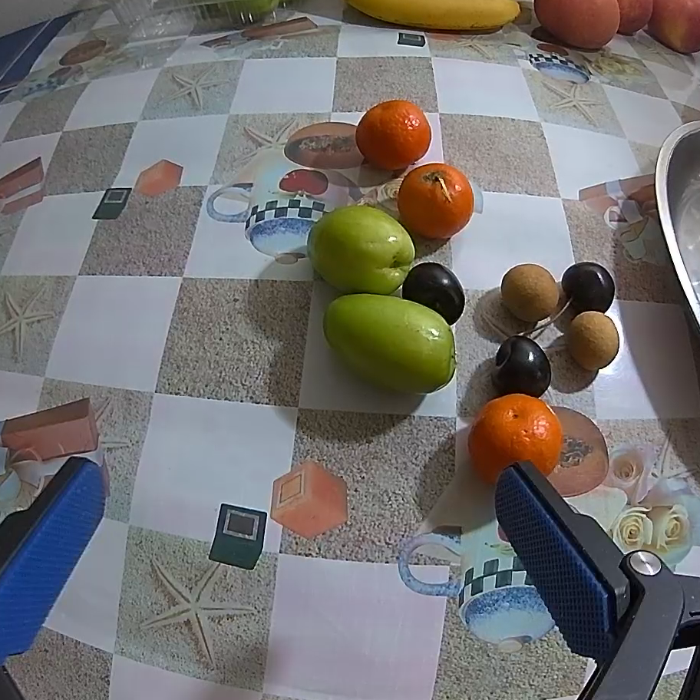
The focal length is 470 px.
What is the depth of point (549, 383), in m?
0.176
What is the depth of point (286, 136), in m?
0.272
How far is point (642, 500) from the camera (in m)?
0.154
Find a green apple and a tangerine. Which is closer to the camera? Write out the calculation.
Green apple: pixel (362, 248), depth ≈ 18.4 cm
Tangerine: pixel (392, 133), depth ≈ 22.3 cm
Comparison: 18.4 < 22.3
Answer: green apple
